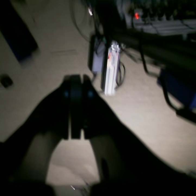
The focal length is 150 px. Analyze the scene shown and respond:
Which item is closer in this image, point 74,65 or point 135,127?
point 74,65

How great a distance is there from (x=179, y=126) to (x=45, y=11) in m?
1.113

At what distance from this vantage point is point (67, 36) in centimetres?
75.3

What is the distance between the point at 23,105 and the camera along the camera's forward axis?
3.002 ft

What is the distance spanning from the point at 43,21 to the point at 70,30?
0.140 m

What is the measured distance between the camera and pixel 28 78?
0.835 metres

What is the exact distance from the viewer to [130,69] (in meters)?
0.867

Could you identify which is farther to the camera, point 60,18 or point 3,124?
point 3,124

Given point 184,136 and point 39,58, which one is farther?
point 184,136

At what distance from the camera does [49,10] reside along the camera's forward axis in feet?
2.244

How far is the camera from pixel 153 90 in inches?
37.74

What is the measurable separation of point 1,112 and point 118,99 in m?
0.781

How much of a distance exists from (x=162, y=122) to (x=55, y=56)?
0.837m

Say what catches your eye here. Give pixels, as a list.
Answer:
- pale upright post [110,70]

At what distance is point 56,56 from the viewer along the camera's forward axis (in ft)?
2.615

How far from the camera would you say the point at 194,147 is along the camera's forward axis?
4.095 ft

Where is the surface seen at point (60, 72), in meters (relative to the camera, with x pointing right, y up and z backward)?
(-0.220, 0.150, -0.851)

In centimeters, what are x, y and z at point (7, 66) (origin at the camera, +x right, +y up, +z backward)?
(-51.8, 18.0, -78.1)
